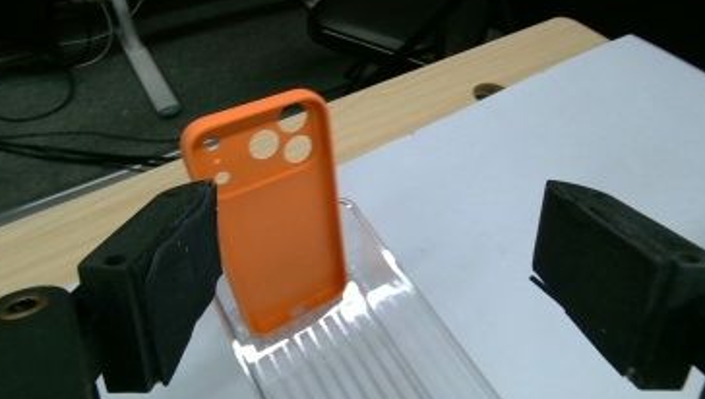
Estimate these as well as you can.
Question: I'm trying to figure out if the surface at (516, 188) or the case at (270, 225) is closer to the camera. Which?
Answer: the case at (270, 225)

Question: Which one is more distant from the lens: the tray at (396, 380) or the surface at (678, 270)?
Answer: the tray at (396, 380)

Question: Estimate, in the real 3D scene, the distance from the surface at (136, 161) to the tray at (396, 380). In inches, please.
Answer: 45.0in

